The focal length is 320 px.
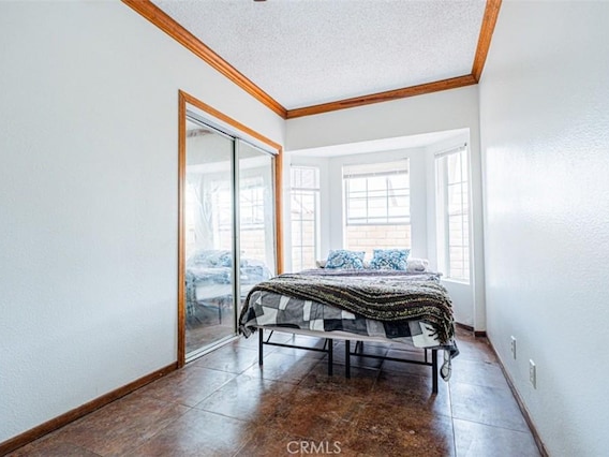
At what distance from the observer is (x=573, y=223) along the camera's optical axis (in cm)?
118

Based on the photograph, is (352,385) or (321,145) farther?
(321,145)

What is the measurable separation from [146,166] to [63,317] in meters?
1.15

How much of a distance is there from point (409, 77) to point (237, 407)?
143 inches

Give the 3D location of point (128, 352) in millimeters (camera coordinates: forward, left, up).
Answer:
(2286, 1238, -869)

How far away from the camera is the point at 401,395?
220cm

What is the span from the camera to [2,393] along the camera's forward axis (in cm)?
164

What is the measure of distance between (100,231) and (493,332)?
130 inches

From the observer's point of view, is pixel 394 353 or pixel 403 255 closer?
pixel 394 353

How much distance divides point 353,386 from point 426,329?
68 cm

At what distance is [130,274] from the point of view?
7.60 ft

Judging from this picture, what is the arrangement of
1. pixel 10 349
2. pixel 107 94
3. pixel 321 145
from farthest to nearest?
pixel 321 145
pixel 107 94
pixel 10 349

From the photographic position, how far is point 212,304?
10.8 ft

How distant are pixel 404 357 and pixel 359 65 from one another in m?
2.89

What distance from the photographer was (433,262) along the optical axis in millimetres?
4375

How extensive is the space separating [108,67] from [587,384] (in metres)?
3.01

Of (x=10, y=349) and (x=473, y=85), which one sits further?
(x=473, y=85)

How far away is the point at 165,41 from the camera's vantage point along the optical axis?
266 centimetres

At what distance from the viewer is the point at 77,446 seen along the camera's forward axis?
170cm

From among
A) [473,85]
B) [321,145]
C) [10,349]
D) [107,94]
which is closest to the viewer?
[10,349]

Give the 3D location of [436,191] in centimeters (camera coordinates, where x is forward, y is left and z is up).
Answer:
(435, -178, 50)

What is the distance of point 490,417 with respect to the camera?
1890 millimetres

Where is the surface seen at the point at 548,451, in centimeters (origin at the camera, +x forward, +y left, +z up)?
(148, -112, -102)
